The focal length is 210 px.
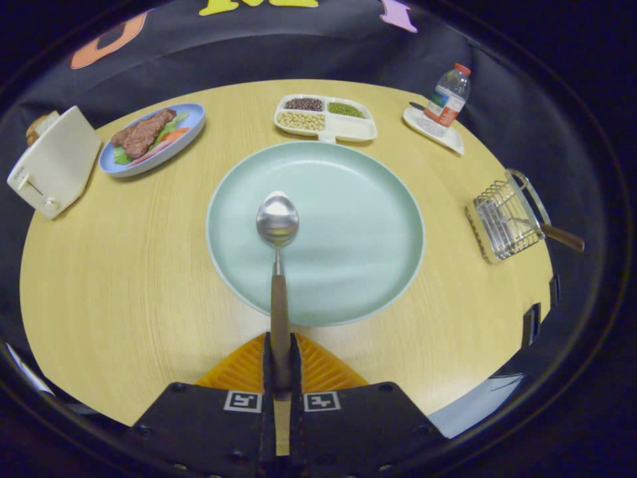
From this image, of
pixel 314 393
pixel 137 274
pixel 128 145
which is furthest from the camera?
pixel 128 145

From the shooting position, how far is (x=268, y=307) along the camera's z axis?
16.1 centimetres

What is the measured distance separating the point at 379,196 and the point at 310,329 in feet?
0.585

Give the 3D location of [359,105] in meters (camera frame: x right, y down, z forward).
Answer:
(0.094, -0.301, 0.336)

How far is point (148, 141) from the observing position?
21.8 centimetres

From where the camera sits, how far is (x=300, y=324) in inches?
6.03

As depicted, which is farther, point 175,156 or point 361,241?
point 175,156

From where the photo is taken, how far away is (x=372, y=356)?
0.527 ft

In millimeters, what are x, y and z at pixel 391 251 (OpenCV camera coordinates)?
(75, 14, 209)

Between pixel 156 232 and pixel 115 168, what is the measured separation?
0.637 ft

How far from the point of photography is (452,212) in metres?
0.260

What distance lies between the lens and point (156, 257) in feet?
0.563

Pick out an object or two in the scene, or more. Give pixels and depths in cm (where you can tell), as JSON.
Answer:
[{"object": "spoon", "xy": [278, 230], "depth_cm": 19.2}, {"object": "bottle", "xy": [449, 94]}, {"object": "wooden-handled utensil", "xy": [561, 236]}, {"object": "pale green plate", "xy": [361, 226], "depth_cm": 21.9}, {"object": "white toaster", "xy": [54, 162]}, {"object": "wire cutlery holder", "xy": [501, 220]}]

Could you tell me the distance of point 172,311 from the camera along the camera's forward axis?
0.494 ft

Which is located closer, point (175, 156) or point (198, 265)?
point (198, 265)

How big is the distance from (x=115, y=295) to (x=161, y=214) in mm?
124

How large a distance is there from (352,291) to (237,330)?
10.8cm

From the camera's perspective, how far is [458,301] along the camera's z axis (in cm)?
19.9
